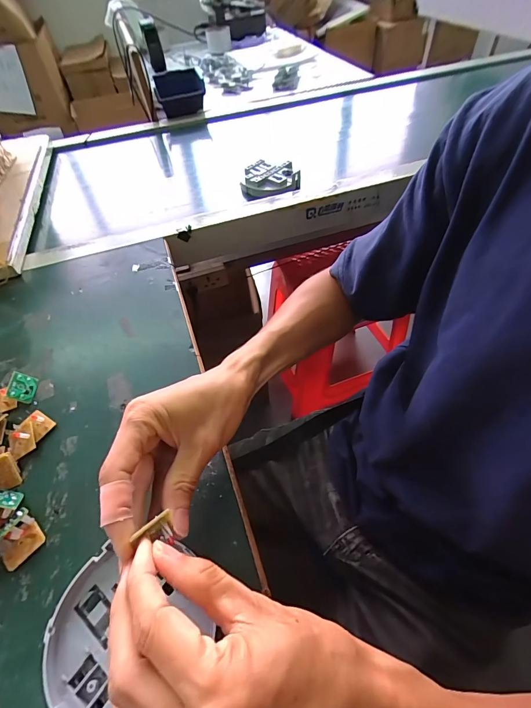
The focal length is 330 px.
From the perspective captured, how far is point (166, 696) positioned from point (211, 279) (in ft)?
2.476

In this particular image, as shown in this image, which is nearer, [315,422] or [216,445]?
[216,445]

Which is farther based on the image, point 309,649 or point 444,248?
point 444,248

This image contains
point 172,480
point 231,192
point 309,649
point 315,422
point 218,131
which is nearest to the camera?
point 309,649

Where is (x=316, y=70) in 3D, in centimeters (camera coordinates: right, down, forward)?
(15.8, -88.2, 104.1)

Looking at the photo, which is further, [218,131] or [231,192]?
[231,192]

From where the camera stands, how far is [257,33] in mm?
1201

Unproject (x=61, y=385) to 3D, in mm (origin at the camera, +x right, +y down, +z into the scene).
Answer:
(-220, 34, 360)

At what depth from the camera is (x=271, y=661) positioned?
0.455 ft

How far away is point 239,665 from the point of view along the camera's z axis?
0.437 feet

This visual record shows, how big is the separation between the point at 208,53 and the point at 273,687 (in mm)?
1460

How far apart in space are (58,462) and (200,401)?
0.174 meters

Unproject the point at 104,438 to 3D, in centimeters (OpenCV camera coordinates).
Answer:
(-15.4, 8.0, 31.9)

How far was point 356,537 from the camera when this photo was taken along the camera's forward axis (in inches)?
16.94

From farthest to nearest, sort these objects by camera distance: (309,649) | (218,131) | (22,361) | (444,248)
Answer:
(218,131)
(22,361)
(444,248)
(309,649)

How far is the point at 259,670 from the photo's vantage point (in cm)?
13.4

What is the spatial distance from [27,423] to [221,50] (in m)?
1.352

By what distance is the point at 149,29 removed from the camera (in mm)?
972

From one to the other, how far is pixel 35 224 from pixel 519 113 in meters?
0.655

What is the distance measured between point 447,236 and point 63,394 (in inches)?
15.23

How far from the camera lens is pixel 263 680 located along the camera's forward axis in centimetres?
13.1

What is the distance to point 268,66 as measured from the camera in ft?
3.241

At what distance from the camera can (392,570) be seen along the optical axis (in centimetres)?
40.2
